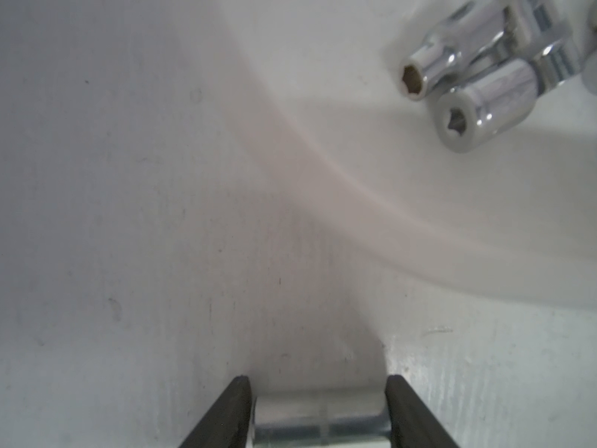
gripper aperture needed for the silver socket at [485, 106], in cm? Leave out the unit.

1.8

Compute the norm of the vector from the silver socket at [485, 106] to the short chrome steel socket at [470, 31]. Measure in cm. Leave out the unit.

2.5

